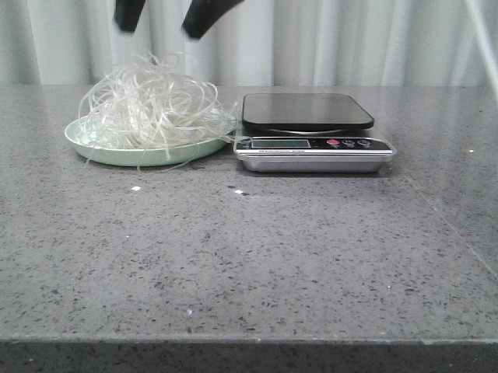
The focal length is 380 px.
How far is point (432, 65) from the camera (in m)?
0.811
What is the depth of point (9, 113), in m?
0.800
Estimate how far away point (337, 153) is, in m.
0.340
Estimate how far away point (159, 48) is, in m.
0.800
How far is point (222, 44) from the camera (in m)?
0.810
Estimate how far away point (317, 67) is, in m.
0.754
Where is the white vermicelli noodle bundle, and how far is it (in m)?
(133, 106), 0.346 m
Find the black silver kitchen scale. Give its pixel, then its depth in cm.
(303, 132), 37.9 cm
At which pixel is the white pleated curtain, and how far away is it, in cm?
(43, 43), 73.5 cm
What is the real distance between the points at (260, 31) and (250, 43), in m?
0.031
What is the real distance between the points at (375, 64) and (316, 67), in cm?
14.1
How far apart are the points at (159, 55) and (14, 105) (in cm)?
32.0
